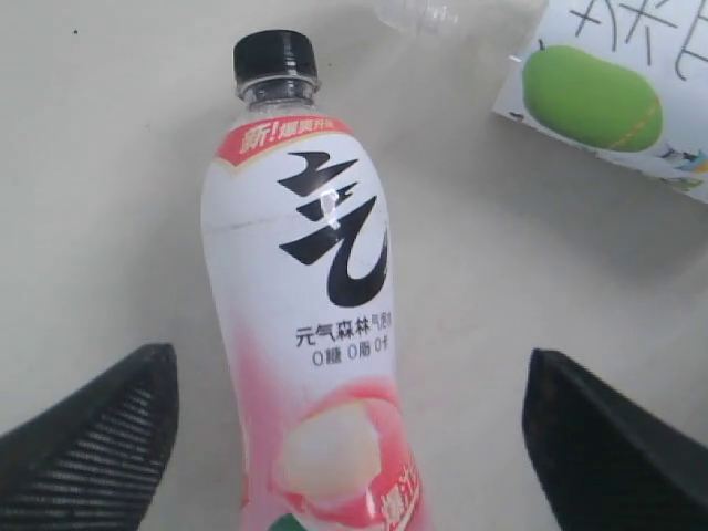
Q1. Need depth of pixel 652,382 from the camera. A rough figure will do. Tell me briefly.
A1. 9 inches.

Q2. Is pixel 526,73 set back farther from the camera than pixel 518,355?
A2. no

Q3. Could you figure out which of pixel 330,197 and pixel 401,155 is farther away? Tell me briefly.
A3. My answer is pixel 401,155.

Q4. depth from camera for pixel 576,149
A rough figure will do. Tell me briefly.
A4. I'd say 9 inches.

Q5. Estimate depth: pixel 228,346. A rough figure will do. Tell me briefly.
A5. 7 inches from the camera.

